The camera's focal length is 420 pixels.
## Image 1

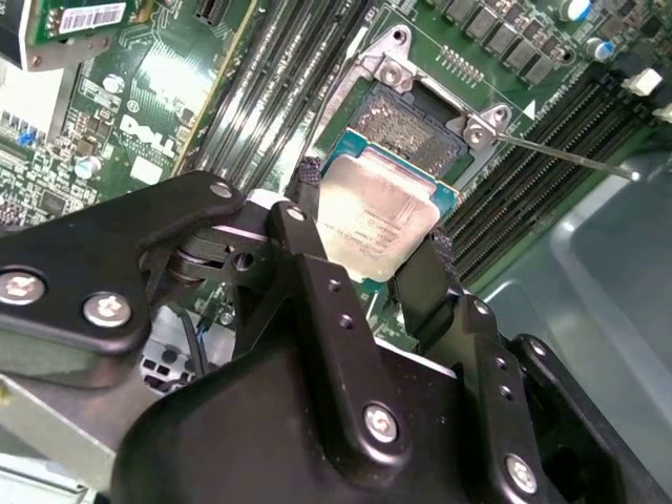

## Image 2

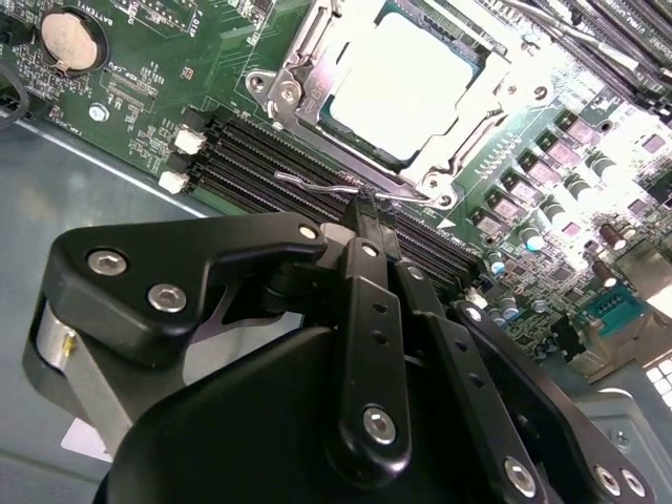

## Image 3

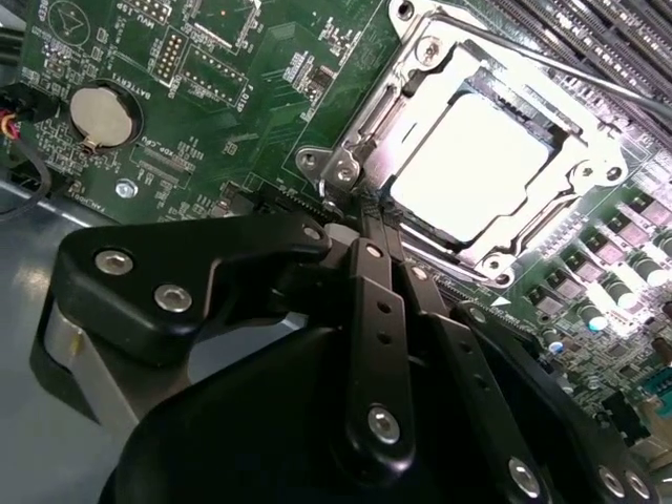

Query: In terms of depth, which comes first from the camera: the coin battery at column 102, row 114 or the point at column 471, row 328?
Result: the point at column 471, row 328
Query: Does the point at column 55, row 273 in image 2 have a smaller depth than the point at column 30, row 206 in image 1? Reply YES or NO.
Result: YES
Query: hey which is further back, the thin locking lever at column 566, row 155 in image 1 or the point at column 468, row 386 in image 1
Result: the thin locking lever at column 566, row 155 in image 1
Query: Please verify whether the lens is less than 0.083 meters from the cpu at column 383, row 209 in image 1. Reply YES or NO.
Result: NO
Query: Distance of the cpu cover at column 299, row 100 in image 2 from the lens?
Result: about 0.161 meters
